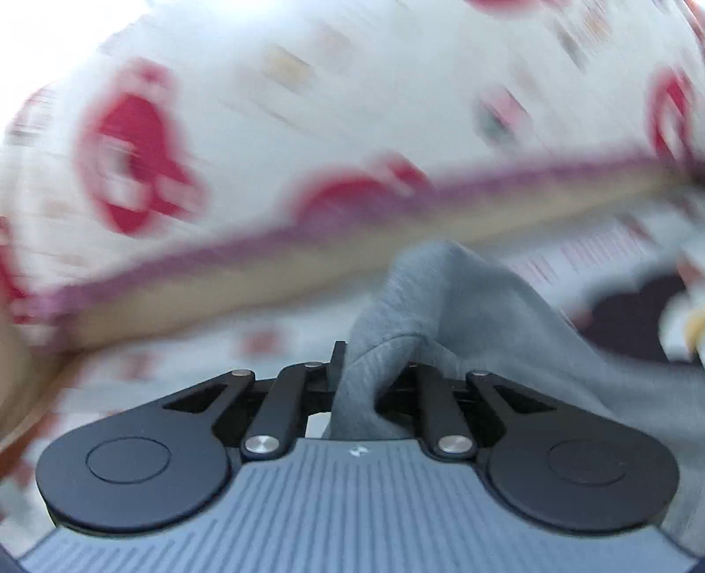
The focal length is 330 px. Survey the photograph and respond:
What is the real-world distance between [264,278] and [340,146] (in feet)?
0.772

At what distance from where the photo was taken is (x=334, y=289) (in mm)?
495

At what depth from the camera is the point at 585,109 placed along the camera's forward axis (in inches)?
15.33

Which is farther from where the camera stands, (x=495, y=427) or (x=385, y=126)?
(x=385, y=126)

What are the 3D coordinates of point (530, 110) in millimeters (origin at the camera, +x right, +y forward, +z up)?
(267, 398, 278)

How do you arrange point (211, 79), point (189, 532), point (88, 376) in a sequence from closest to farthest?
point (189, 532) < point (211, 79) < point (88, 376)

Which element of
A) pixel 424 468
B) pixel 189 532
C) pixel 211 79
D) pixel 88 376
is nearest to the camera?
pixel 189 532

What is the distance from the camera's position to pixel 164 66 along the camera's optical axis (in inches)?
13.00

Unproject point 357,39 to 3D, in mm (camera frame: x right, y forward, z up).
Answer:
(0, 346, 339)

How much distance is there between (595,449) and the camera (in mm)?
54

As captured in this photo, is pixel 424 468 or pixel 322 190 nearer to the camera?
pixel 424 468

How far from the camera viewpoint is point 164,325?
53.5 cm

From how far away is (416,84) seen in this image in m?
0.381

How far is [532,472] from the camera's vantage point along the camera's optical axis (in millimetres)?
52

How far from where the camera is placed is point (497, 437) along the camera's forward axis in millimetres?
71

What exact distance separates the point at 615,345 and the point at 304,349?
0.360 m

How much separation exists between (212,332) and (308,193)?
0.843ft

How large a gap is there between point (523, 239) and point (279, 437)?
510mm

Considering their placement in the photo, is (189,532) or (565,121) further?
(565,121)

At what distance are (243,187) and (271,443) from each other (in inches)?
17.31

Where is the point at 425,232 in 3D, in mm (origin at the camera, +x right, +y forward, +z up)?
(106, 494, 91)

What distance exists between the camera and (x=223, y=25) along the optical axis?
31.6cm

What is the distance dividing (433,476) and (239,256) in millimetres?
487
